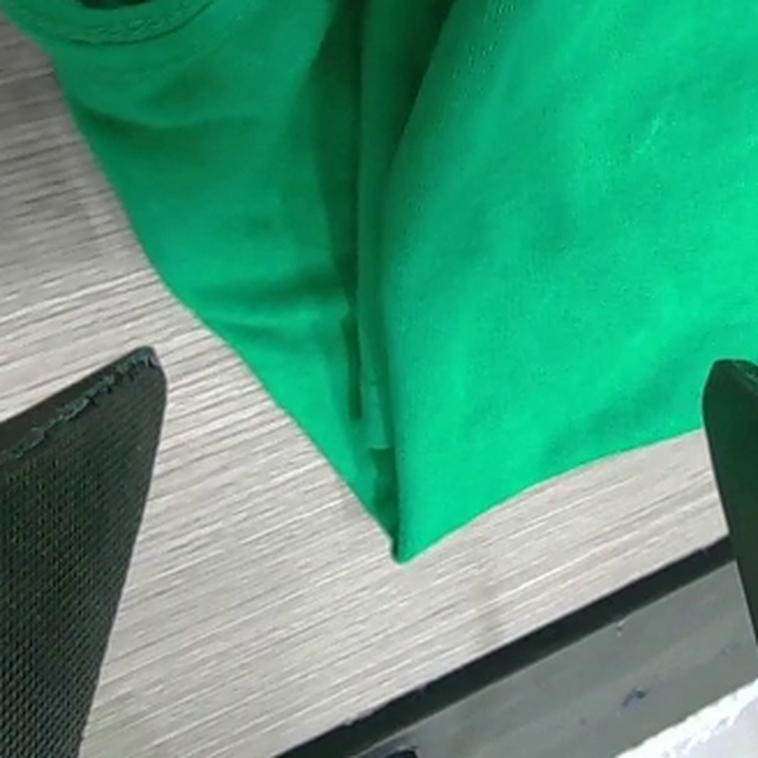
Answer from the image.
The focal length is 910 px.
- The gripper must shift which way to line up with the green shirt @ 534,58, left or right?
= right
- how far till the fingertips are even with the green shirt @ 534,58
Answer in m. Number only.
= 0.04
